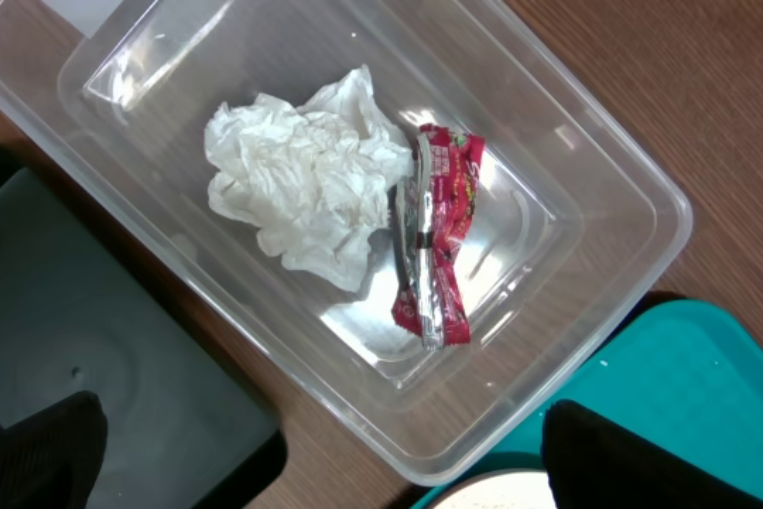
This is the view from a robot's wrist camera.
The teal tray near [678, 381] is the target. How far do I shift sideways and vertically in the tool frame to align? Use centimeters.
right by 25.1 and down by 15.1
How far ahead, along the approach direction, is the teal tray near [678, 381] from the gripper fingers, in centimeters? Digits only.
18.2
